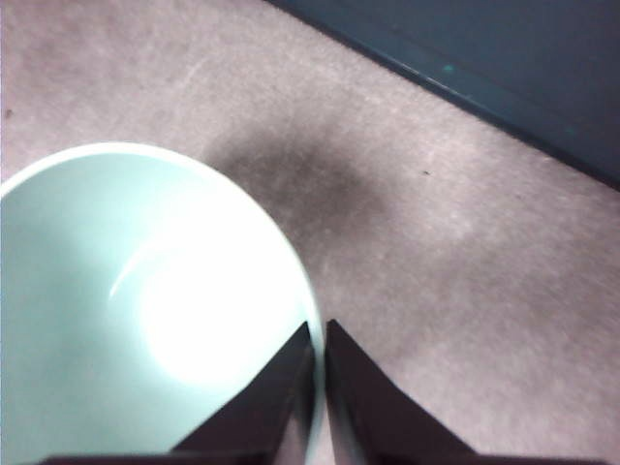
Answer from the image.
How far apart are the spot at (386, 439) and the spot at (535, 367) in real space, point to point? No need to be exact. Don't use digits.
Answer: one hundred twelve millimetres
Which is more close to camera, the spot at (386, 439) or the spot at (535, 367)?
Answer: the spot at (386, 439)
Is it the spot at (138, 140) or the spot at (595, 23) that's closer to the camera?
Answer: the spot at (595, 23)
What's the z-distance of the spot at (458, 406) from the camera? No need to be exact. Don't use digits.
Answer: one hundred sixty-two millimetres
